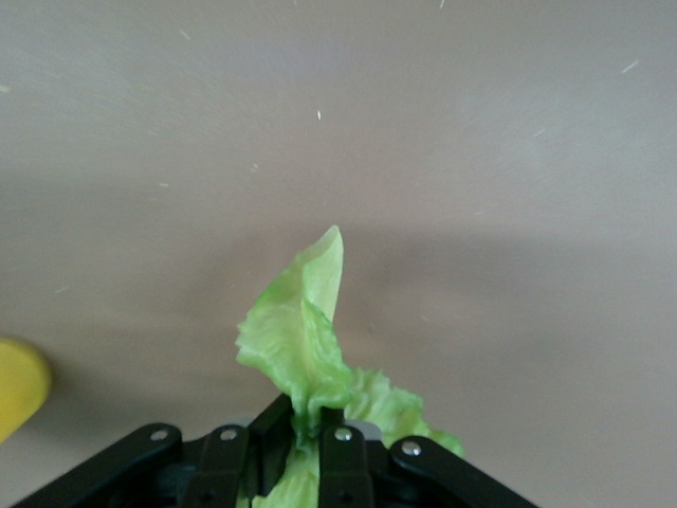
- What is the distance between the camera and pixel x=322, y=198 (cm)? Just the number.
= 20.9
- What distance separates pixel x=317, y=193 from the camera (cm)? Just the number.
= 20.9
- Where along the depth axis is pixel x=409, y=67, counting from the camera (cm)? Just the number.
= 20.0
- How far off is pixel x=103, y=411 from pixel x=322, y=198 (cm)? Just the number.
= 16.7
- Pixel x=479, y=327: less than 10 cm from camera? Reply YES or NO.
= NO
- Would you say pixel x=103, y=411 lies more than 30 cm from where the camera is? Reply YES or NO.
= NO
